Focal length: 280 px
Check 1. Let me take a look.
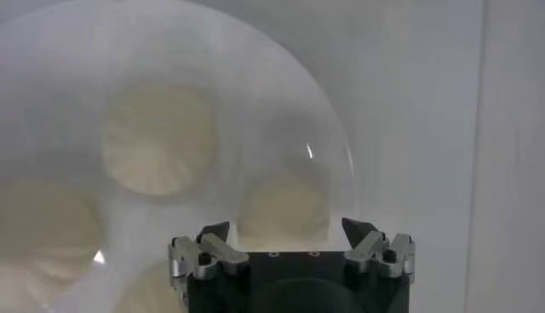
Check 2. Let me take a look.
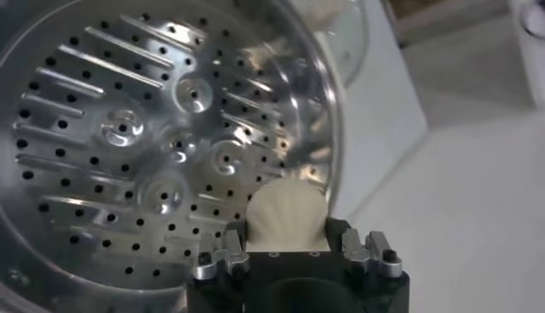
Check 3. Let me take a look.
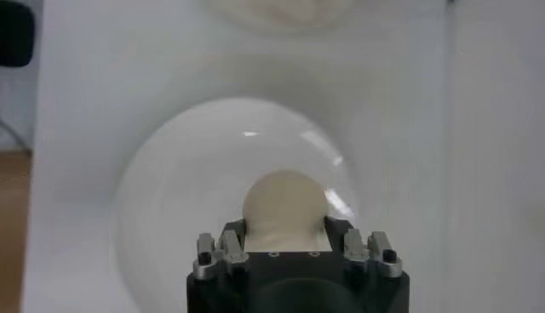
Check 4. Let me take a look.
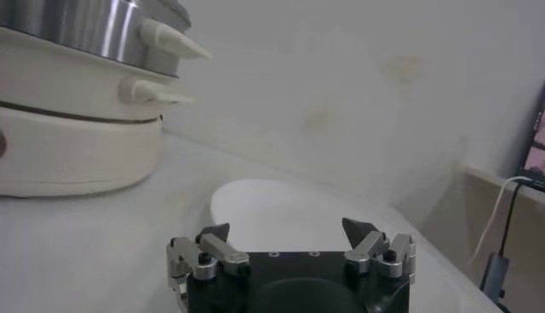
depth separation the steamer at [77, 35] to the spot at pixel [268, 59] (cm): 42
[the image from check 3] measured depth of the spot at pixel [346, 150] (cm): 42
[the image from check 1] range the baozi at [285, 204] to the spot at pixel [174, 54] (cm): 15
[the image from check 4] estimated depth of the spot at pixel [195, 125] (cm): 69
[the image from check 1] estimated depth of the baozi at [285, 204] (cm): 25
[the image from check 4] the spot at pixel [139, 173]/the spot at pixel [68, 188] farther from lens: spot at pixel [139, 173]
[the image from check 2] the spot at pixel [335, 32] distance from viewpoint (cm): 55
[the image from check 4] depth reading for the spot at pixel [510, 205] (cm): 53
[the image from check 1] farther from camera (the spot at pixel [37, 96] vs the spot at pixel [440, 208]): spot at pixel [440, 208]
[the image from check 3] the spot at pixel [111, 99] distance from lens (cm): 34
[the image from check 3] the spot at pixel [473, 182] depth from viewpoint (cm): 44
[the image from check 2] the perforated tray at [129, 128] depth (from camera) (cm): 25
